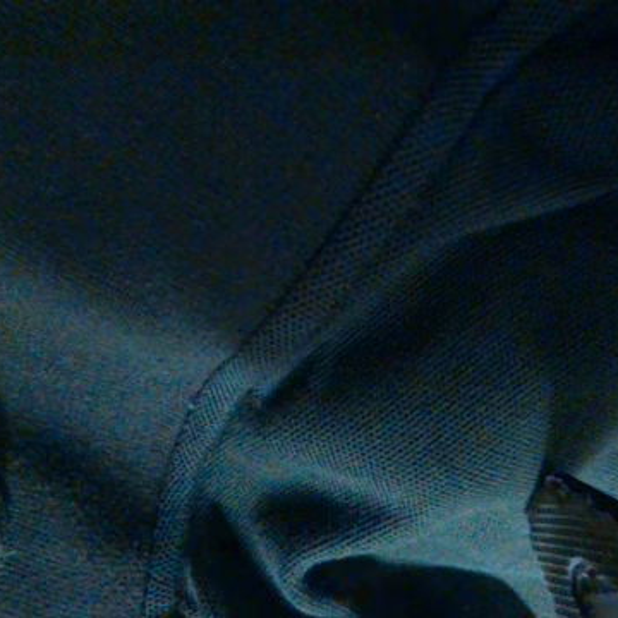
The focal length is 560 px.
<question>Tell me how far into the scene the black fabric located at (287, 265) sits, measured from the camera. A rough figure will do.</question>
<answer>0.08 metres</answer>
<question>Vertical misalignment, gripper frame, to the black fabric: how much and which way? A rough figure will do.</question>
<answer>0.04 metres up</answer>
